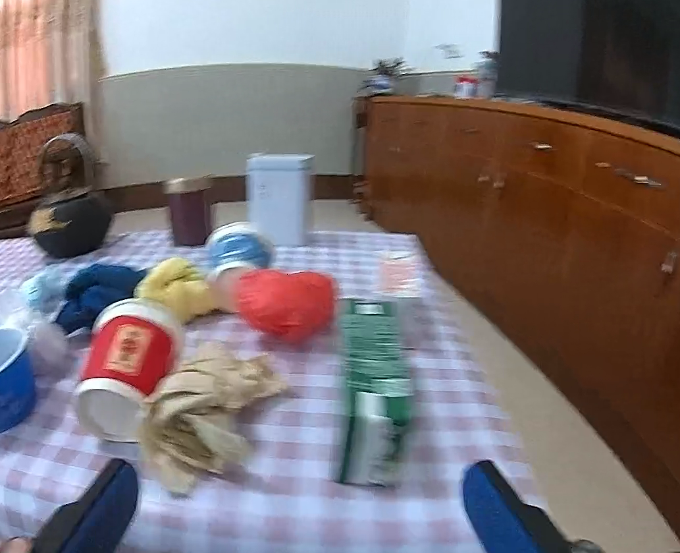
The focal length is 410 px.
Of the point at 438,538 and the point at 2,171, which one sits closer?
the point at 438,538

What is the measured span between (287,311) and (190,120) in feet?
8.397

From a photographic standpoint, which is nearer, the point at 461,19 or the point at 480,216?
the point at 480,216

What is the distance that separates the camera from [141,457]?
207 mm

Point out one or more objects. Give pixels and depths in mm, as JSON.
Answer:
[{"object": "green carton", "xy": [374, 381], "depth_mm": 213}]

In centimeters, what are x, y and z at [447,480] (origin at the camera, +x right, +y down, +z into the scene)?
(6.6, 11.7, 21.2)

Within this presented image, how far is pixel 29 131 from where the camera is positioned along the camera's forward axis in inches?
76.29

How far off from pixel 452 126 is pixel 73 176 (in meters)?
2.109

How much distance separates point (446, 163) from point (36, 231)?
1459mm

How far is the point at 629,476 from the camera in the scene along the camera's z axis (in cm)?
73.0

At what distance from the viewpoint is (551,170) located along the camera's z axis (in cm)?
103.3

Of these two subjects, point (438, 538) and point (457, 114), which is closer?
point (438, 538)

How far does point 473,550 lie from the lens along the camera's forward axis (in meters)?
0.172

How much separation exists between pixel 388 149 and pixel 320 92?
2.753 ft

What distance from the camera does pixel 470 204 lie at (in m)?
1.457

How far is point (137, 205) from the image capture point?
2541 millimetres

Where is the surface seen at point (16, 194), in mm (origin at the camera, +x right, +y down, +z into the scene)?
(-1914, -608, 1850)

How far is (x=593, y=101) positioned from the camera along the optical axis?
109.2 centimetres
